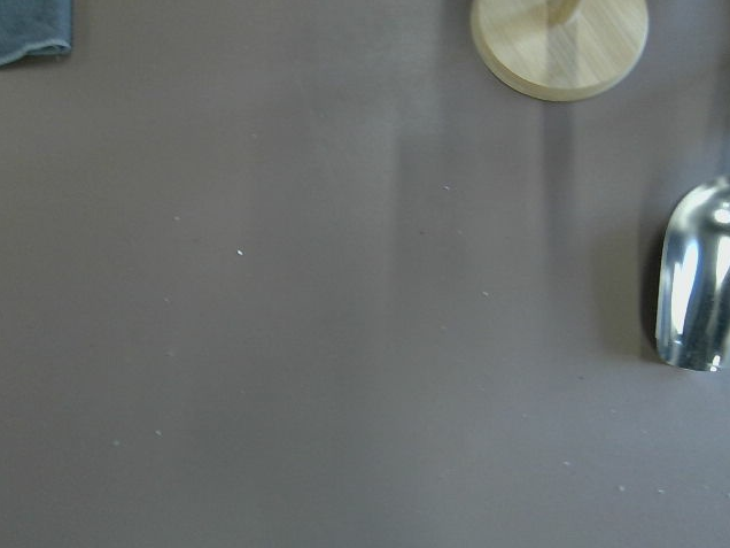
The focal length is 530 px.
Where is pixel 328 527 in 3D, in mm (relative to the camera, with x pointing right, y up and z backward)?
(-27, -188, -392)

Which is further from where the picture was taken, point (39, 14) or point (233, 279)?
point (39, 14)

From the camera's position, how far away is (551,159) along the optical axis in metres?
0.44

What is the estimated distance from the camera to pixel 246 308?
1.397 feet

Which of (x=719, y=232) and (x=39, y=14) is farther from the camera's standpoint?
(x=39, y=14)

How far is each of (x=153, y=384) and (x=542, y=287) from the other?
317 millimetres

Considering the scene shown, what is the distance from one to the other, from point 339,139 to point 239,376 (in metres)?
0.21

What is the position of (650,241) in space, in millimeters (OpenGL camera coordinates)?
(231, 26, -428)

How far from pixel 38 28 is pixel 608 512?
625 mm

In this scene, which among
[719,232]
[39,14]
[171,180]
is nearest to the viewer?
[719,232]

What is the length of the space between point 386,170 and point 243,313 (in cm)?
16.6

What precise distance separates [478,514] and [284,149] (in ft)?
1.07

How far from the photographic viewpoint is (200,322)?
0.42 m

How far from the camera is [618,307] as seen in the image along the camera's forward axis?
16.46 inches

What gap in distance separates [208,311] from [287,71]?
0.721ft

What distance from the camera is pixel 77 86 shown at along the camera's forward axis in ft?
1.53

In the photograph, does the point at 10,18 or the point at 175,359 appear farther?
the point at 10,18

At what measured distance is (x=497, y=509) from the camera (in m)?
0.39

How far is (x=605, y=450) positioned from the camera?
1.305ft

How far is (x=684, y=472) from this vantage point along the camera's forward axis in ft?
1.29

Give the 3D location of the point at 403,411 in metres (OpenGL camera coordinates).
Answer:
(0.029, -0.106, -0.407)

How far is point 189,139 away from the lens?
455 mm

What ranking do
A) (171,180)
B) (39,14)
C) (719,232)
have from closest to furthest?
(719,232) < (171,180) < (39,14)
